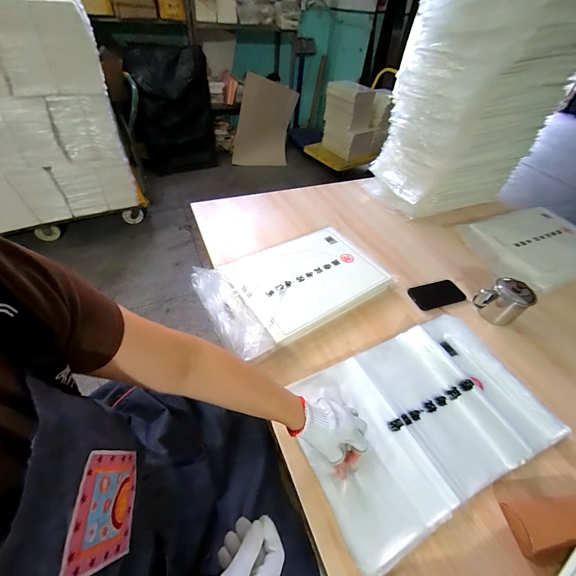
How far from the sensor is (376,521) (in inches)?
16.63

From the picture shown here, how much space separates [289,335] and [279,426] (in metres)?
0.183

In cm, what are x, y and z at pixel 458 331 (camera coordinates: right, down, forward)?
(40.0, 10.3, 65.9)

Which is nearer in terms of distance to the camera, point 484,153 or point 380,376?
point 380,376

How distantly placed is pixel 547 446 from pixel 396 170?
897 millimetres

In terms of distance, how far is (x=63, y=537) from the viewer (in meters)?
0.195

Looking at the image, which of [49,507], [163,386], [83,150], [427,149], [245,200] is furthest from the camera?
[83,150]

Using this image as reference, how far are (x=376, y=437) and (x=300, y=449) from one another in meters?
0.138

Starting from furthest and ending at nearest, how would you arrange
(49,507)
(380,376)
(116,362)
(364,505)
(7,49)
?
(7,49) → (380,376) → (364,505) → (116,362) → (49,507)

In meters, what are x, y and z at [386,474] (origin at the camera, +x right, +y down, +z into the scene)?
(0.164, 0.309, 0.464)

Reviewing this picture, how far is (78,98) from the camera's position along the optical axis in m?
1.458

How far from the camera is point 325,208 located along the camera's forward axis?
103.7 centimetres

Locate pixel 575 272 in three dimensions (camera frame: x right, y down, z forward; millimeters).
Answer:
(852, -47, 830)

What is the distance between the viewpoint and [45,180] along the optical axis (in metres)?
1.637

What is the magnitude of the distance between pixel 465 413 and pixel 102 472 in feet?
1.916

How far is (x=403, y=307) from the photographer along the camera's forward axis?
73.2 cm

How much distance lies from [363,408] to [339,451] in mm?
103

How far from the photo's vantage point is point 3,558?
0.156 m

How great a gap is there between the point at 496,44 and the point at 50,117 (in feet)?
6.358

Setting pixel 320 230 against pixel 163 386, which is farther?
pixel 320 230

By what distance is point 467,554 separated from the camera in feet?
1.350

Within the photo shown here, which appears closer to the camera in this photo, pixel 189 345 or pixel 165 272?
pixel 189 345

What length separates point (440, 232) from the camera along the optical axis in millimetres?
940
